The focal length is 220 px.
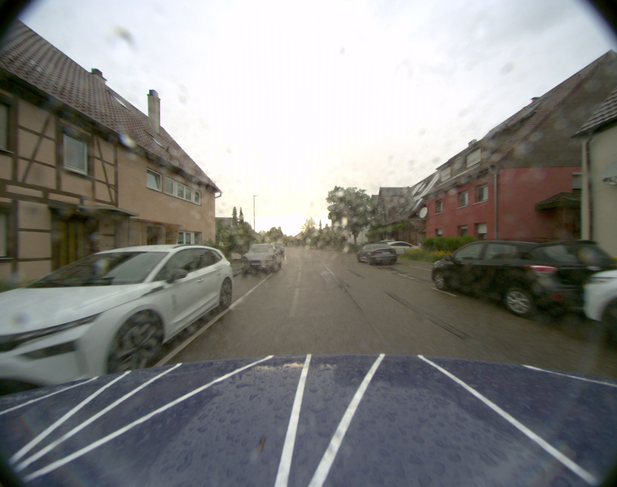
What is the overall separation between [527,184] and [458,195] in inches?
156

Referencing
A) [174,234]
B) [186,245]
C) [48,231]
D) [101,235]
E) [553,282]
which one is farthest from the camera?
[186,245]

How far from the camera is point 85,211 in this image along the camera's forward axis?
6.58m

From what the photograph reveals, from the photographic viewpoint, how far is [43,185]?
6.29 meters

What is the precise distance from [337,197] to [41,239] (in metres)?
30.6

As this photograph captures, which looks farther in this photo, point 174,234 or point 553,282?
point 174,234

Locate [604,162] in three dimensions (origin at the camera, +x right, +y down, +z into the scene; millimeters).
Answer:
(10229, -2884, 7517)

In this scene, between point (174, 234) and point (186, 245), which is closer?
point (174, 234)

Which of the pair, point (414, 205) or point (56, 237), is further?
point (414, 205)

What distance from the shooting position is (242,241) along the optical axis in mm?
21155

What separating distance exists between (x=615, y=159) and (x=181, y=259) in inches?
527

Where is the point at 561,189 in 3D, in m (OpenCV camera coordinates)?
(13.52, -3.00, 11.64)

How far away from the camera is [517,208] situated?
1174 centimetres

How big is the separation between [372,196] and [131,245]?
36.7m

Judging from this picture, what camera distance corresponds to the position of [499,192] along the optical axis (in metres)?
11.9

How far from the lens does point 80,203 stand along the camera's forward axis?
23.8 feet

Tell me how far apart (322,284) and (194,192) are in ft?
35.1

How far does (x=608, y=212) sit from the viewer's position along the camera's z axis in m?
7.40

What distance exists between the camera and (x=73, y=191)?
7.08 m

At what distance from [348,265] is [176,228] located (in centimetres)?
1081

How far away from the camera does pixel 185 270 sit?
13.7 ft

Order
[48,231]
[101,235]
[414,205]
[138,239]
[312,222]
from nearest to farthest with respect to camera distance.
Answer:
[48,231]
[101,235]
[138,239]
[414,205]
[312,222]

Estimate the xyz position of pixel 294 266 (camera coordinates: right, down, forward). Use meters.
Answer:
(-1.15, 1.54, 16.30)
